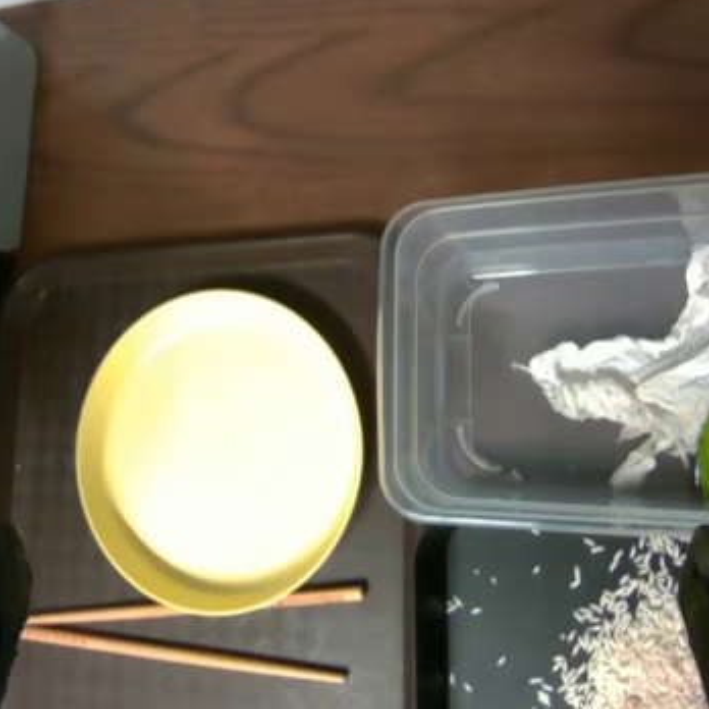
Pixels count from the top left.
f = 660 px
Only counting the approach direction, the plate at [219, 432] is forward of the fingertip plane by 0.271 m.
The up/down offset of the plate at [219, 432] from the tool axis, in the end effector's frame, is 0.148 m down.
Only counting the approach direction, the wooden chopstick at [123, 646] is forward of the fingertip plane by 0.215 m.
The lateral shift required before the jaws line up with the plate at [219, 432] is 0.080 m left.
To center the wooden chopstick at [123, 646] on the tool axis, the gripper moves 0.138 m left and 0.267 m down.
